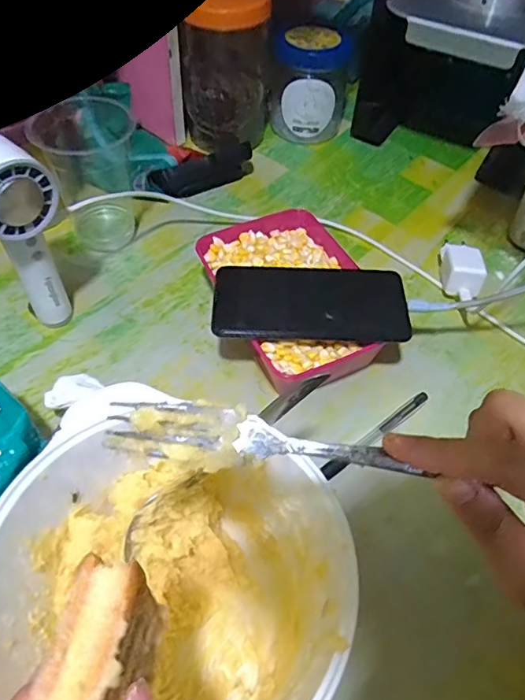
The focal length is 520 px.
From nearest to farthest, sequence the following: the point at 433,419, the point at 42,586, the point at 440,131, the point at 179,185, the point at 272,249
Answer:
the point at 42,586, the point at 433,419, the point at 272,249, the point at 179,185, the point at 440,131

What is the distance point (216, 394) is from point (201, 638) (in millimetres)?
187

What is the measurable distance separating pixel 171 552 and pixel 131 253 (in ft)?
1.042

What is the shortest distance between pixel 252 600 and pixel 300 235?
31.7 centimetres

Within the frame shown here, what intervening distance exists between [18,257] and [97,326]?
0.095 meters

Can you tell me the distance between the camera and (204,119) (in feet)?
2.006

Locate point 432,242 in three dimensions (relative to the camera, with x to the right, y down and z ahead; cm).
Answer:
(18.0, -11.4, 54.9)

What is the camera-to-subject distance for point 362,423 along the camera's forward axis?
41.7cm

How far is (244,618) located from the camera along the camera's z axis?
32.4 centimetres

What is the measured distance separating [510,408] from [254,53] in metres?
0.514

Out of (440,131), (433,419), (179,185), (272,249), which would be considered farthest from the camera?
(440,131)

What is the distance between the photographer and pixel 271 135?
666mm

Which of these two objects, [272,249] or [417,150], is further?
[417,150]

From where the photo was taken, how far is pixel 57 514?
0.305 meters

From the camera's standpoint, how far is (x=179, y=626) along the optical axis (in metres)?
0.316

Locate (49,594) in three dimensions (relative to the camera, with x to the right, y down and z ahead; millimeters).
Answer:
(-123, 141, 298)

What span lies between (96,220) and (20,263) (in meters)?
0.152

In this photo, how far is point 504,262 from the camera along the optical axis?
529 millimetres

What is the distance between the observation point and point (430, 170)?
0.640 meters

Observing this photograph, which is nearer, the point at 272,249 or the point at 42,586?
the point at 42,586

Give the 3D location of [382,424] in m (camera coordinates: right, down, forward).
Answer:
(0.095, 0.060, 0.412)

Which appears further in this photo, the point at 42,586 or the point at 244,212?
the point at 244,212

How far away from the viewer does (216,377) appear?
44.5 cm
